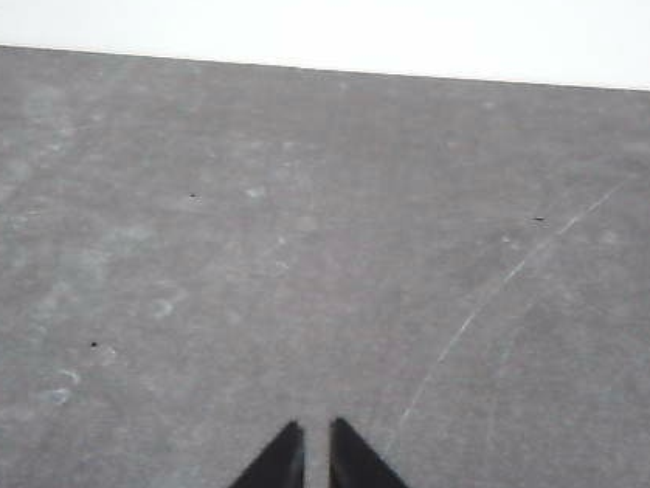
How far is the point at (259, 37) located from the point at (39, 276), in millimetres?
roughly 399 mm
What's the 3D distance the point at (644, 28) to the point at (512, 163), in millimetres?
roughly 249 mm
The point at (644, 28) — depth, in millimetres?
roughly 677 mm
Compute the depth of the point at (39, 276) in camera coordinates. (in millimetres)
roughly 370 mm
